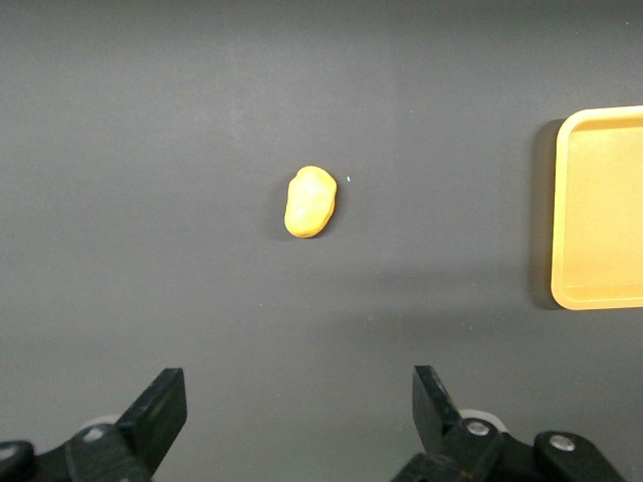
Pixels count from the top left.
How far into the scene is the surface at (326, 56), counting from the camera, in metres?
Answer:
0.510 m
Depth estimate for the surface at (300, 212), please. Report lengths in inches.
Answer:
19.5 in
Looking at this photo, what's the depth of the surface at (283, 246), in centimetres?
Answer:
55.3 cm
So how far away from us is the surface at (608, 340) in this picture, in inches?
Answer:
22.1 in
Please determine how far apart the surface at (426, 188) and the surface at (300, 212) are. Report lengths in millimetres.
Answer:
178 mm
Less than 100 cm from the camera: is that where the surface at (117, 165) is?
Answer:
Yep
